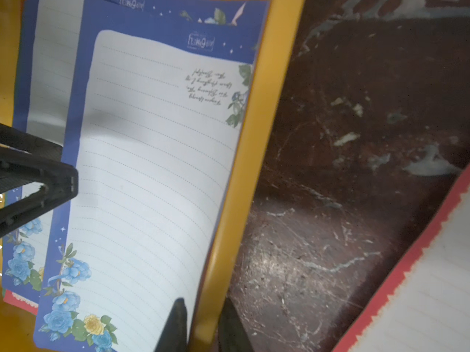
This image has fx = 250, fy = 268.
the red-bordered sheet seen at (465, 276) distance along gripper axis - 0.019 metres.
